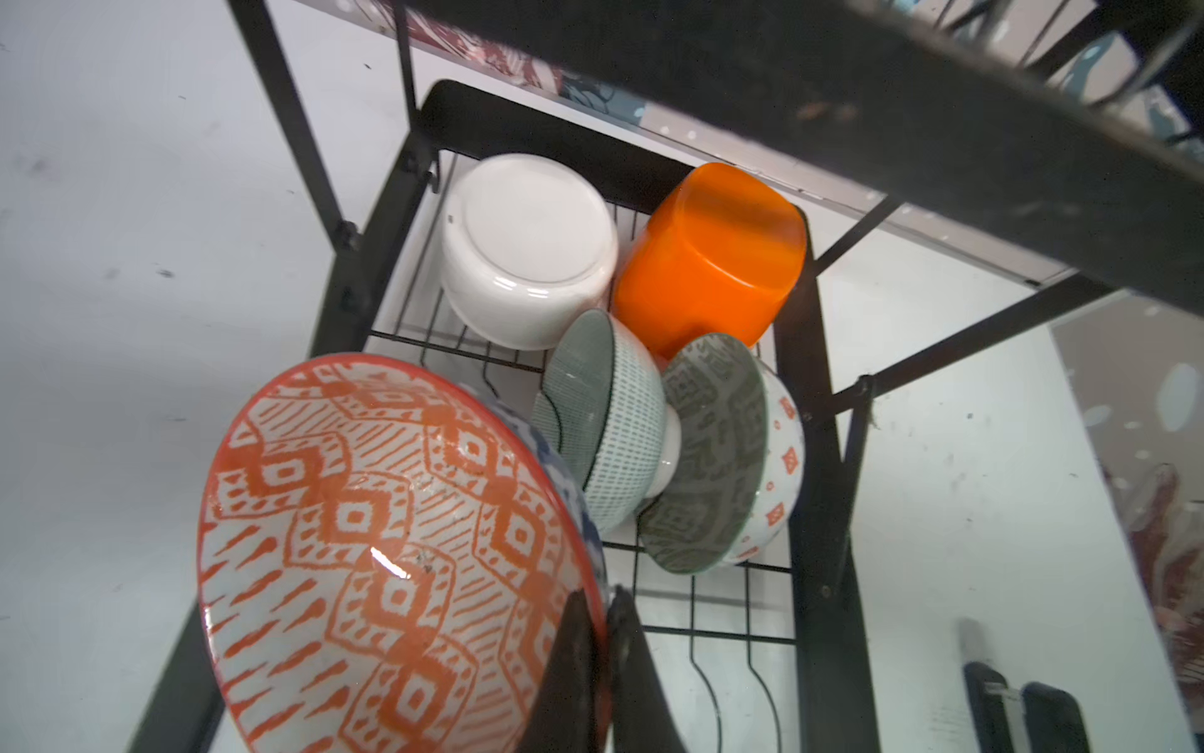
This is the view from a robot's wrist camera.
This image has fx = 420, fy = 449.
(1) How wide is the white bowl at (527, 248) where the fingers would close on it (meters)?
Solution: about 0.10 meters
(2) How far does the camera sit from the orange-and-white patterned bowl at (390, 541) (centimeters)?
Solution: about 14 centimeters
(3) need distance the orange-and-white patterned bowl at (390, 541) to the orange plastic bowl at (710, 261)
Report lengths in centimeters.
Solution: about 19 centimeters
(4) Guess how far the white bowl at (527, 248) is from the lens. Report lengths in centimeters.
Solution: about 23 centimeters
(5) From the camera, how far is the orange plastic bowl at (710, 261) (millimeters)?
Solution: about 233 millimeters
